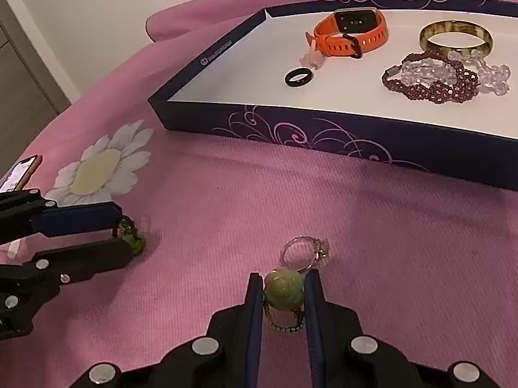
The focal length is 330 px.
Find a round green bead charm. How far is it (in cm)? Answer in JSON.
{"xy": [283, 284], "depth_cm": 12.0}
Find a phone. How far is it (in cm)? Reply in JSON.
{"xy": [20, 174], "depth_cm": 34.7}
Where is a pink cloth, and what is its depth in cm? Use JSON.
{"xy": [447, 270], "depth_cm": 12.2}
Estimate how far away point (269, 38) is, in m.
0.325
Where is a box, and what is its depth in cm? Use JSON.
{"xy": [462, 134], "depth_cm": 12.7}
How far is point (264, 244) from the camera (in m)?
0.162
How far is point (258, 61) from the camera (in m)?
0.297
